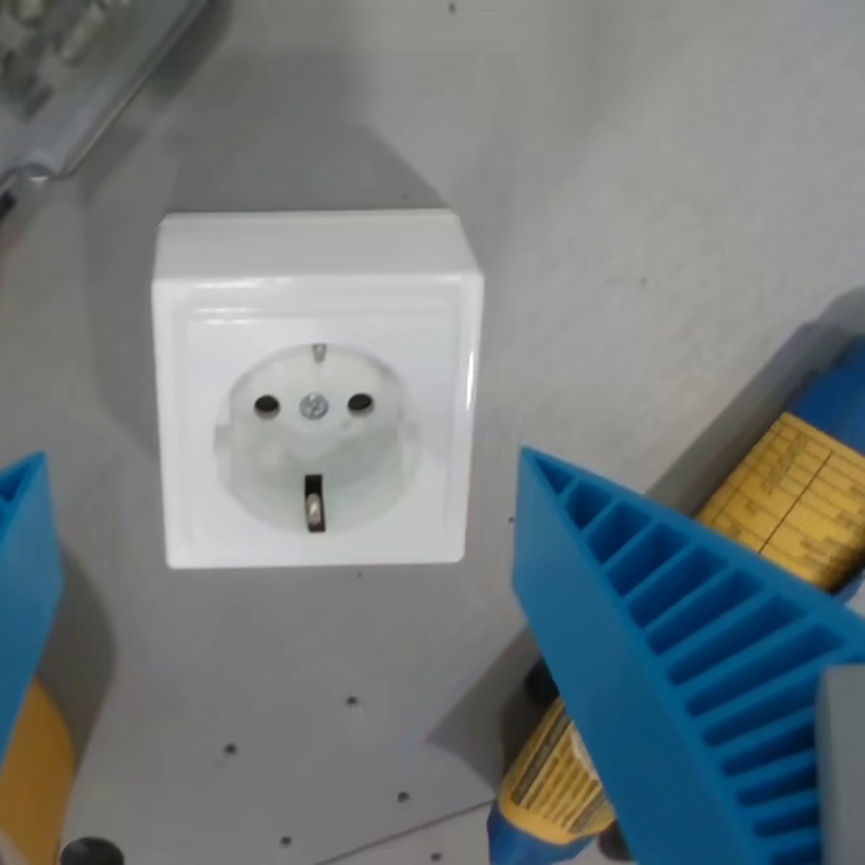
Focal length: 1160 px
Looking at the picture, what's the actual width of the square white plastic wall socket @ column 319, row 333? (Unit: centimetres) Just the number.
6.0
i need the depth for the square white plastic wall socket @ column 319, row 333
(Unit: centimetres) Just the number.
21.4
